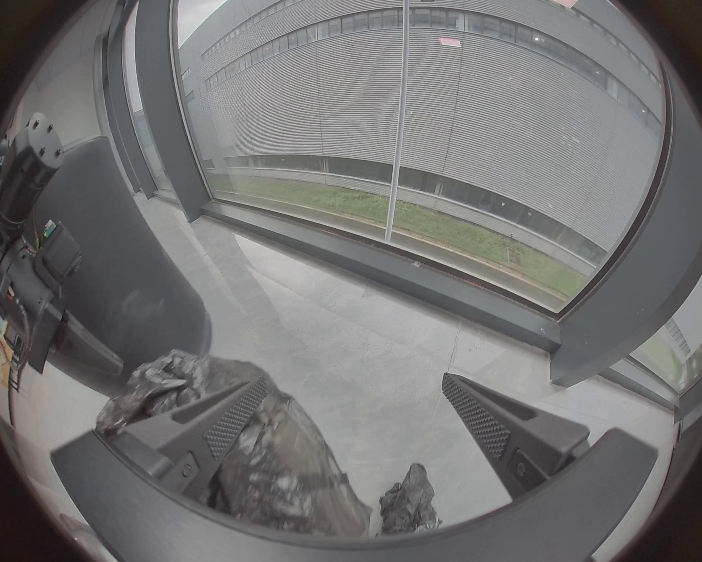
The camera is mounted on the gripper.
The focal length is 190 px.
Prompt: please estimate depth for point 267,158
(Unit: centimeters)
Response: 46 cm.

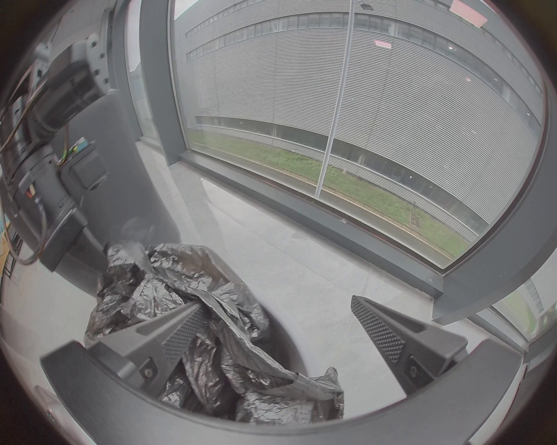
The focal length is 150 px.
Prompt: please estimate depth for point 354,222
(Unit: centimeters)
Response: 44 cm.

